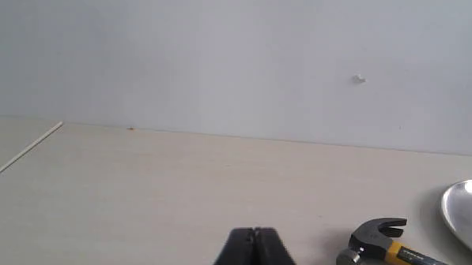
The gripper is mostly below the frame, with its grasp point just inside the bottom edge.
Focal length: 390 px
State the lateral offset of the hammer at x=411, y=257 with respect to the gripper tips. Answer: 16.5 centimeters right
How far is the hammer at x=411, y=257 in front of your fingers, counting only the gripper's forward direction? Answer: 24.4 centimeters
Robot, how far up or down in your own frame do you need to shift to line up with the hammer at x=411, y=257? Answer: 17.5 centimeters down
